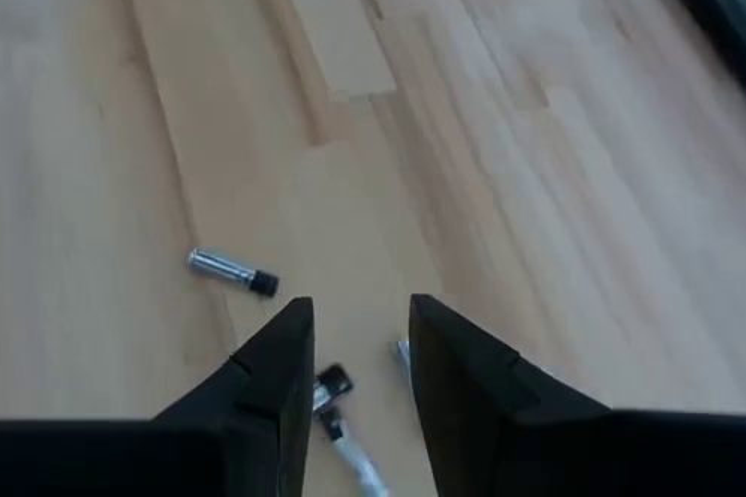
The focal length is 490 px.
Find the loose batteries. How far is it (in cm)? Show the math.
Pixel: (232, 270)
Endpoints: (189, 257), (277, 288)
Size in pixels = √((277 - 189)² + (288 - 257)²) = 93 px
True size ≈ 4.3 cm
Distance from the camera = focal length · true size / size in pixels = 490 · 4.3 / 93 = 22.7 cm
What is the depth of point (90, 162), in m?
0.240
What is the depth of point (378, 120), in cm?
27.8
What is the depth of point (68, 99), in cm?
24.9
